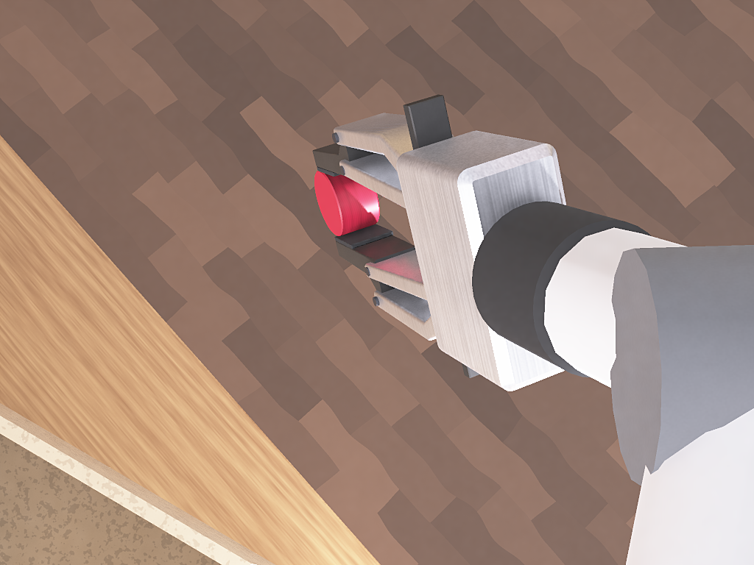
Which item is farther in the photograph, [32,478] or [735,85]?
[735,85]

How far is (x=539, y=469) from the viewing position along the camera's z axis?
1651 millimetres

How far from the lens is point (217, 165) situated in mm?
1781

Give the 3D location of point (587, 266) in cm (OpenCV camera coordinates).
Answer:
(6.1, -0.5, 33.1)

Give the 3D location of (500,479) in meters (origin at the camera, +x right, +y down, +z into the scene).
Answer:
(0.177, 0.283, 1.648)

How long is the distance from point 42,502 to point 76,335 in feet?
0.411

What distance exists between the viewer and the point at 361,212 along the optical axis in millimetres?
556

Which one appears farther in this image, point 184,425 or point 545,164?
point 184,425

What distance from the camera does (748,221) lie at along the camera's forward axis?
68.75 inches

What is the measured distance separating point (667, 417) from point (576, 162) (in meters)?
1.548

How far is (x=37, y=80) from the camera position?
1822 millimetres

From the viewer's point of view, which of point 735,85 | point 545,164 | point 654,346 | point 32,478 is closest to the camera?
point 654,346

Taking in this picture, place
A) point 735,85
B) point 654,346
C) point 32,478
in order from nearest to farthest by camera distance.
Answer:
point 654,346
point 32,478
point 735,85

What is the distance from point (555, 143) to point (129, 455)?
1108mm

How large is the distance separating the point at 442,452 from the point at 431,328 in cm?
120.9

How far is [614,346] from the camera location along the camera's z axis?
31.1 cm

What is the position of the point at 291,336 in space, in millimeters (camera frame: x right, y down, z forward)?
(-128, 81, 1707)

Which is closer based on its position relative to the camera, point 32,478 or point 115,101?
point 32,478

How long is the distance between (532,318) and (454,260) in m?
0.066

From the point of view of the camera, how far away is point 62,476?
82.9 centimetres

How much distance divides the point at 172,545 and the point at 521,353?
486 millimetres

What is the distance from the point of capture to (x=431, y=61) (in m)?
1.823

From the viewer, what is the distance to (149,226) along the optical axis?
1756mm
